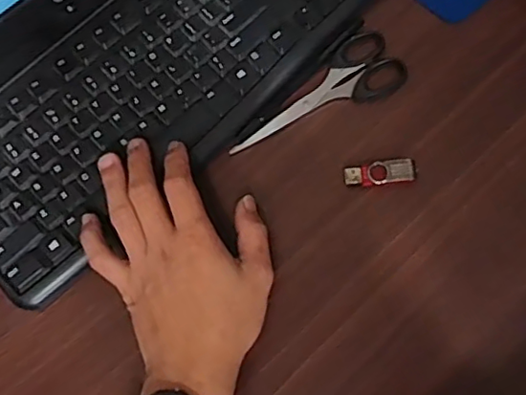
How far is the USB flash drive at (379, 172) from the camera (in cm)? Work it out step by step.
Edge pixels: (343, 177), (416, 168)
Actual size parallel to the image plane ~ 5.6 cm
Apparent size = sqrt((416 - 343)**2 + (177 - 168)**2) = 74 px
Focal length ~ 570 px
Depth = focal length * actual size / apparent size = 570 * 5.6 / 74 = 43.1 cm
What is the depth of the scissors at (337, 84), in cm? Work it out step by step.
Edge pixels: (233, 146), (405, 81)
Actual size parallel to the image plane ~ 14.8 cm
Apparent size = sqrt((405 - 233)**2 + (146 - 81)**2) = 184 px
Depth = focal length * actual size / apparent size = 570 * 14.8 / 184 = 45.8 cm
